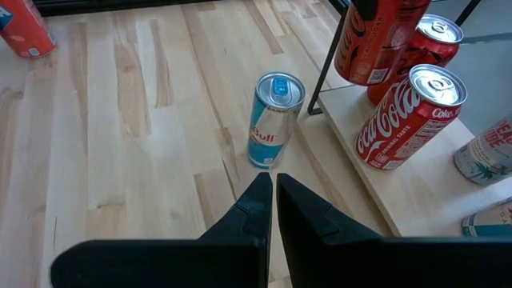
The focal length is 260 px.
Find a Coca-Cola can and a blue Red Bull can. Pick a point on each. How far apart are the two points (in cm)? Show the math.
Coca-Cola can: at (418, 108), depth ≈ 23.8 cm
Blue Red Bull can: at (278, 100), depth ≈ 26.2 cm
Gap in the image plane ≈ 12.9 cm
Depth gap = 26.2 − 23.8 = 2.4 cm
Straight-line distance = √(gap in the image plane² + depth gap²) = √(12.9² + 2.4²) = 13.1 cm
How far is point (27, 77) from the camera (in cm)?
41.7
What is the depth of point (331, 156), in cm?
38.7
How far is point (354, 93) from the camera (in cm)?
39.8
